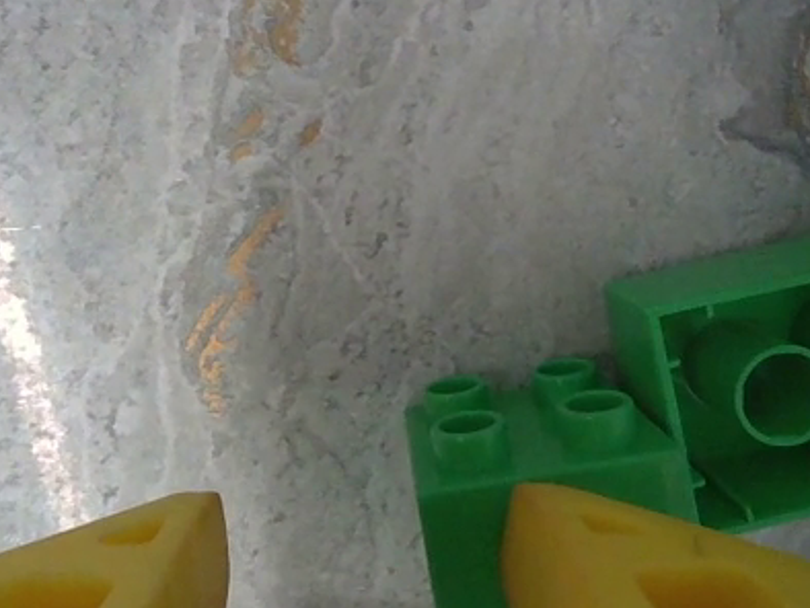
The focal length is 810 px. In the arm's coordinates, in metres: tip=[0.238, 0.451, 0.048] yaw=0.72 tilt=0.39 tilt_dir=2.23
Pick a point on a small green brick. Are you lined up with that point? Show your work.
Small green brick: pixel (529, 446)
Going straight down, the gripper lands at: (367, 440)
Gap right in the image: about 0.020 m
Gap up in the image: about 0.005 m
Image right, in the arm's axes = (cos(yaw), sin(yaw)) = (cos(0.72), sin(0.72)) = (0.752, 0.659)
Image up, in the arm's axes = (-sin(yaw), cos(yaw)) = (-0.659, 0.752)
Move = gap right * image right + gap up * image up = 0.020 * (0.752, 0.659) + 0.005 * (-0.659, 0.752) = (0.012, 0.017) m
Target = tip + move = (0.238, 0.451) + (0.012, 0.017) = (0.250, 0.468) m
Length of the move = sqrt(0.012^2 + 0.017^2) = 0.021 m
Lined up (within 0.02 m)? 0.021 >= 0.02, so no
